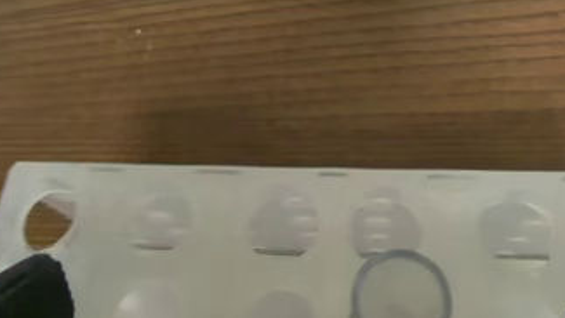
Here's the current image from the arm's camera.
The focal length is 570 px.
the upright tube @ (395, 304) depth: 134 millimetres
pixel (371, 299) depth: 135 millimetres
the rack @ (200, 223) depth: 146 millimetres
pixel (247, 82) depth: 269 millimetres
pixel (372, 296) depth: 136 millimetres
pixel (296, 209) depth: 144 millimetres
